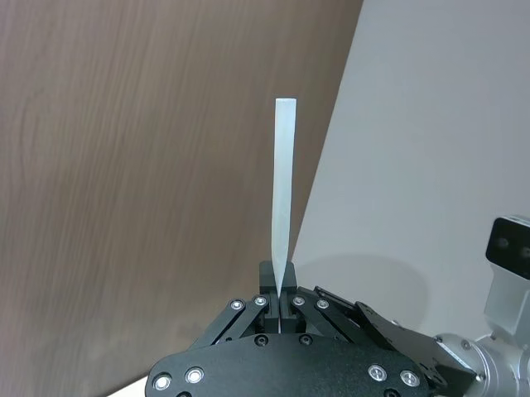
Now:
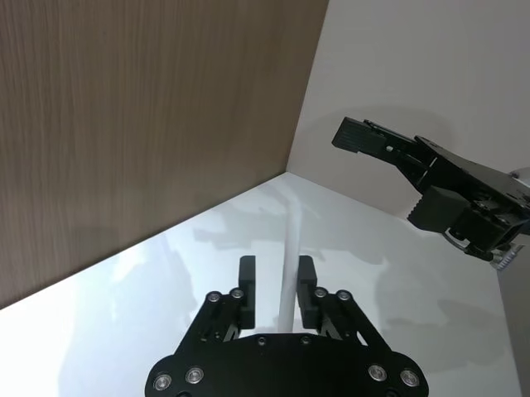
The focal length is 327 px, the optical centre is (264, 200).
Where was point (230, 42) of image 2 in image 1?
[235, 208]
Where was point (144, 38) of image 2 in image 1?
[170, 212]
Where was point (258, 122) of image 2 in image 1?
[254, 266]
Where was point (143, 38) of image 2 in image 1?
[169, 213]
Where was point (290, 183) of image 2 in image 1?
hidden
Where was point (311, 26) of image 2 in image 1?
[302, 189]
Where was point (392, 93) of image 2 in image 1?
[371, 244]
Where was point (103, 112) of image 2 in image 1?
[129, 268]
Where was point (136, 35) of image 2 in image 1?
[164, 211]
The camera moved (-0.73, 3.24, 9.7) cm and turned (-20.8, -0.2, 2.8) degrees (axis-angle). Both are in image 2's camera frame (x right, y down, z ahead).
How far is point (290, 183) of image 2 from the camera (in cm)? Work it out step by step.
In image 1: hidden, so can't triangulate
Estimated depth: about 80.8 cm
